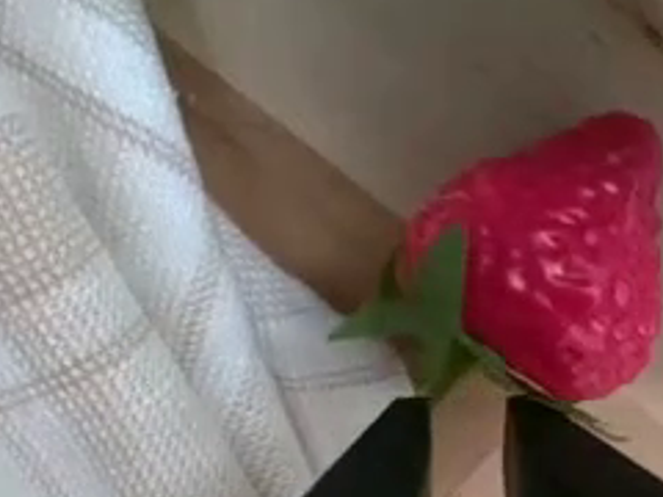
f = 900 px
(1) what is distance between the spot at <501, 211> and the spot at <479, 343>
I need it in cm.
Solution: 1.6 cm
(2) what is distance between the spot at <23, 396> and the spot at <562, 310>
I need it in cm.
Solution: 6.6 cm
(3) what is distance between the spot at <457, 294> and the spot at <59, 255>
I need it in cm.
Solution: 4.6 cm
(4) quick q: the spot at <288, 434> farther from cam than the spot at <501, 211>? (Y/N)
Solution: Y
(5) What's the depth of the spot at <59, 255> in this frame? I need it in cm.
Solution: 10.7 cm
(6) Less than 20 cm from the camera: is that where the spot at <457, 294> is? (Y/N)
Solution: Y
